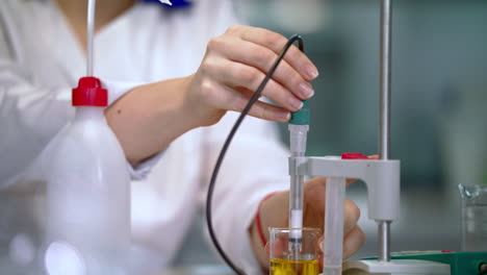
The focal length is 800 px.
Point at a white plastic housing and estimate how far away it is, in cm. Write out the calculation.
Location: (363, 171)
Endpoints: (290, 157), (399, 195)
Size in pixels = √((399 - 290)² + (195 - 157)²) = 115 px
True size ≈ 9.0 cm
Depth = focal length × true size / size in pixels = 800 × 9.0 / 115 = 62.6 cm
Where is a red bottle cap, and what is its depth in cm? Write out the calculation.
Location: (90, 93)
Endpoints: (73, 90), (107, 97)
Size in pixels = √((107 - 73)² + (97 - 90)²) = 35 px
True size ≈ 3.1 cm
Depth = focal length × true size / size in pixels = 800 × 3.1 / 35 = 70.9 cm
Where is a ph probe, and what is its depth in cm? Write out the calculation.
Location: (297, 179)
Endpoints: (295, 251), (304, 100)
Size in pixels = √((304 - 295)² + (251 - 100)²) = 151 px
True size ≈ 13.0 cm
Depth = focal length × true size / size in pixels = 800 × 13.0 / 151 = 68.9 cm
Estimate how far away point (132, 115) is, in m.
0.853
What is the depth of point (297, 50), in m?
0.707
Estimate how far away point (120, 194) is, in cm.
72.0
